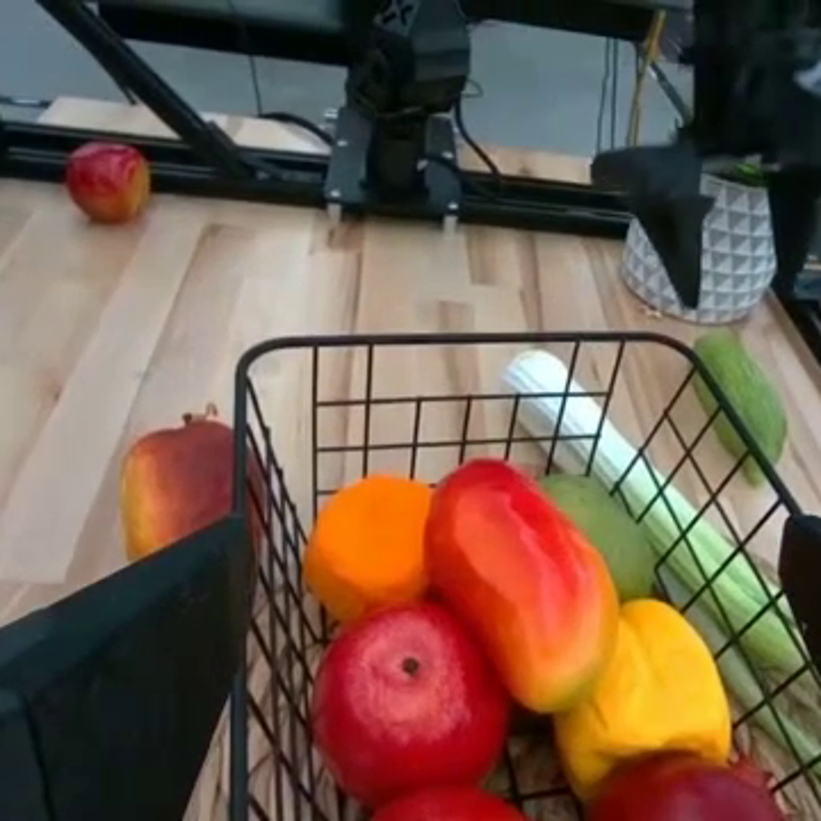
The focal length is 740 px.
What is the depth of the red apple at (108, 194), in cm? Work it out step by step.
True size ≈ 6.2 cm
Edges: (108, 144), (108, 222)
Size in pixels = 222 - 144 = 78 px
Distance = focal length · true size / size in pixels = 740 · 6.2 / 78 = 58.8 cm
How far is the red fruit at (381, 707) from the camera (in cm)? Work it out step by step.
True size ≈ 7.1 cm
Edges: (313, 722), (498, 682)
Size in pixels = √((498 - 313)² + (722 - 682)²) = 189 px
Distance = focal length · true size / size in pixels = 740 · 7.1 / 189 = 27.8 cm
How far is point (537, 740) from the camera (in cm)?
34.3
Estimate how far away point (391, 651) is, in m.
0.281
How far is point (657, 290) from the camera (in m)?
0.634
